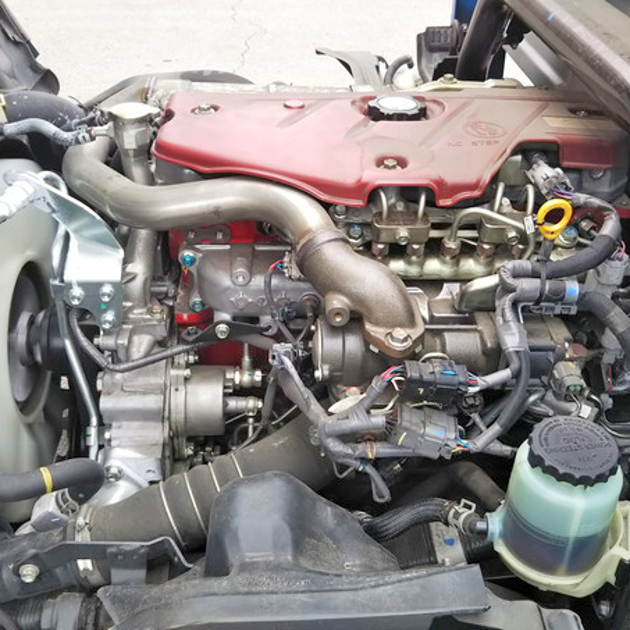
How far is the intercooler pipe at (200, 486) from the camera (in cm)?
75.5
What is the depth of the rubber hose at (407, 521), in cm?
71.0
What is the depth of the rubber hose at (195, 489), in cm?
75.5
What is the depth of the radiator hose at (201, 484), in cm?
75.5
